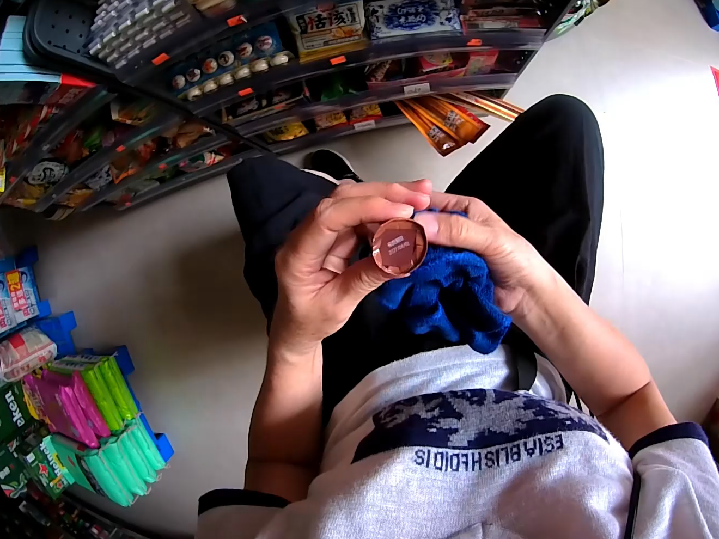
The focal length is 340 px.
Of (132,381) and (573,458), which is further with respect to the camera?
(132,381)

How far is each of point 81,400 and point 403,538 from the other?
52.28 inches

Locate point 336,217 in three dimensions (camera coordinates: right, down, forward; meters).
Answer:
(-0.012, -0.026, 0.170)

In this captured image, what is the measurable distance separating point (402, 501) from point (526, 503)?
73 millimetres

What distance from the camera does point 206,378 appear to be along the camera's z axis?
1159 millimetres

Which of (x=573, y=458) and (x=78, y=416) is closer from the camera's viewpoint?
(x=573, y=458)

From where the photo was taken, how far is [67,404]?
2.614 feet

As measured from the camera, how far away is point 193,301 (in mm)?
1120

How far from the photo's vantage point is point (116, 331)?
1.169 m

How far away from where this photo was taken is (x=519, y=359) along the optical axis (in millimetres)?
282

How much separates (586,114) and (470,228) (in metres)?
0.325

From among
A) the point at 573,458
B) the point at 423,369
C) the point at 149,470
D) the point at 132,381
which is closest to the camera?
the point at 573,458

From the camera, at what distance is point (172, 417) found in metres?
1.195

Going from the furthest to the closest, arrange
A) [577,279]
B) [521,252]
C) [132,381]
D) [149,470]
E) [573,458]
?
[132,381] > [149,470] > [577,279] > [521,252] > [573,458]

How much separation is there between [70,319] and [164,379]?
0.628 m

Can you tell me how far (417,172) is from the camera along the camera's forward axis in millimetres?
917

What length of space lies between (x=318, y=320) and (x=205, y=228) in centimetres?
100.2

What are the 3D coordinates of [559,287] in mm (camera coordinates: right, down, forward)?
(157, 13, 231)

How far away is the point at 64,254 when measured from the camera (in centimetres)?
113.8

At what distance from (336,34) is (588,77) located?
990 mm

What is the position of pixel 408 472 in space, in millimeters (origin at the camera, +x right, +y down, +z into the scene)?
(28, 120, 172)

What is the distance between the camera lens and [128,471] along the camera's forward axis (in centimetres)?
91.6
